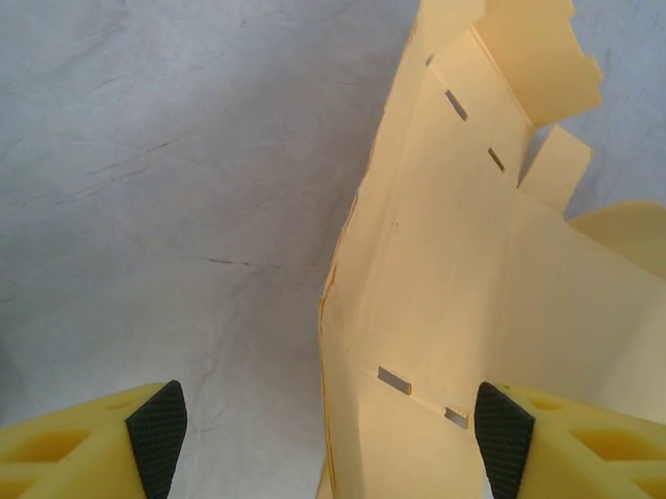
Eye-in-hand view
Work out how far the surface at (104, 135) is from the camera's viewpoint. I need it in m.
Maybe 0.173 metres.

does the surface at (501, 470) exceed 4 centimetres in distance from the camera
yes

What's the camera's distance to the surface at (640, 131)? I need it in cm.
Depth: 31.3 centimetres.

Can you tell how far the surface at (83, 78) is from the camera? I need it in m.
I'd say 0.176 metres.

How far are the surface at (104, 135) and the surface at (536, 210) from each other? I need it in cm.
I get 23.7 centimetres.

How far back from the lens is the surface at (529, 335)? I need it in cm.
Approximately 22.4 centimetres.

